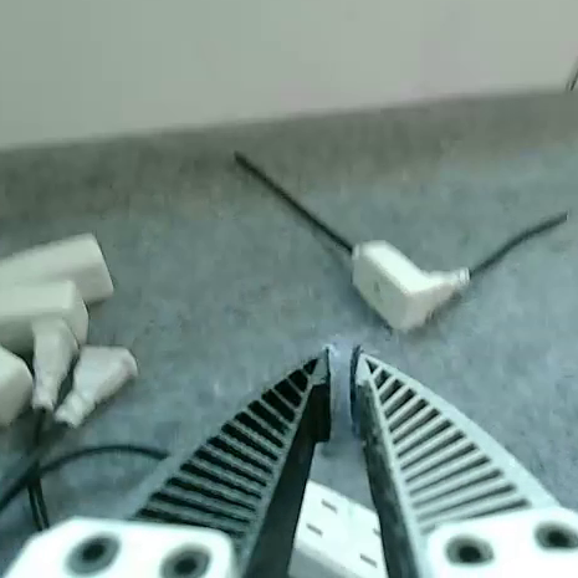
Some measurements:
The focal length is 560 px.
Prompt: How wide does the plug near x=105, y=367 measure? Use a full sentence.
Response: The width across the plug near x=105, y=367 works out to 2.0 cm.

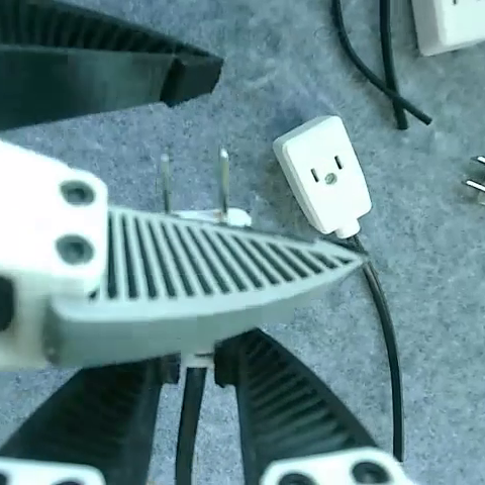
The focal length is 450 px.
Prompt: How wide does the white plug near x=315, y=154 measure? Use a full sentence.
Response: The width across the white plug near x=315, y=154 works out to 3.1 cm.

